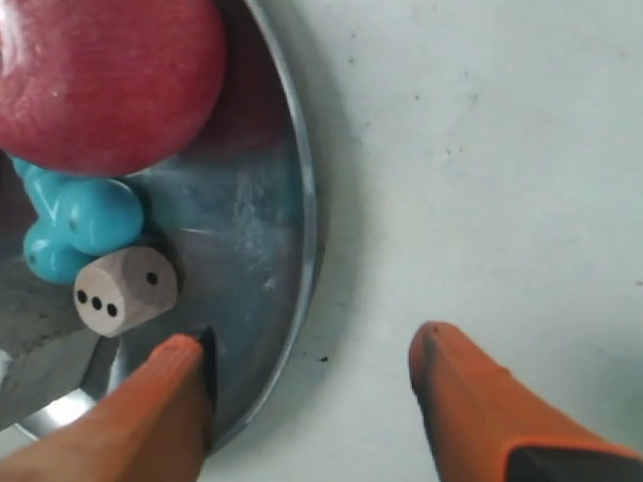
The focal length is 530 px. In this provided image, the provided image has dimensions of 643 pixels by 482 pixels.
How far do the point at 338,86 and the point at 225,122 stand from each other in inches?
1.69

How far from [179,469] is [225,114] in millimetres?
128

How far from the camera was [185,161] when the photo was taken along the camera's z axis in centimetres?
20.2

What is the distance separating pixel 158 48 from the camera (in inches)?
5.68

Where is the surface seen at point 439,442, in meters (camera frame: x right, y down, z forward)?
(0.024, 0.040, 0.107)

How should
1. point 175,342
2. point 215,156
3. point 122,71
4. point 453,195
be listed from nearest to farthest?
point 175,342
point 122,71
point 453,195
point 215,156

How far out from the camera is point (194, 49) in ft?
0.503

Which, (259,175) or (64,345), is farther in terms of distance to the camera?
(64,345)

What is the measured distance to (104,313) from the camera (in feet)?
0.650

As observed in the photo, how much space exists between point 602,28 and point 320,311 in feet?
0.419

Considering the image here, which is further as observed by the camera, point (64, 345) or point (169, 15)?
point (64, 345)

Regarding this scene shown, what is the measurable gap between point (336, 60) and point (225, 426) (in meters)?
0.141

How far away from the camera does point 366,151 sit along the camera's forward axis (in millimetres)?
181

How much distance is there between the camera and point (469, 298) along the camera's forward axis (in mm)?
174

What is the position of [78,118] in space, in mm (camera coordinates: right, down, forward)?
(-64, -33, 140)

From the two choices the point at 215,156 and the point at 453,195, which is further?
the point at 215,156

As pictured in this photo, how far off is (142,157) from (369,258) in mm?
83

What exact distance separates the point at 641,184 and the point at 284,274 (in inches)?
4.52

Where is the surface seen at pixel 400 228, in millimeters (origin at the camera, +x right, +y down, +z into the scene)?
(27, -4, 181)

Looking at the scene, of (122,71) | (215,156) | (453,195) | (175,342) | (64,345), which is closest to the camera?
(175,342)

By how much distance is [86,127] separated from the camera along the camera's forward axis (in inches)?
5.60

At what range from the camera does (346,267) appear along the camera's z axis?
7.56 inches

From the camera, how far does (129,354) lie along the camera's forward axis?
0.240 meters
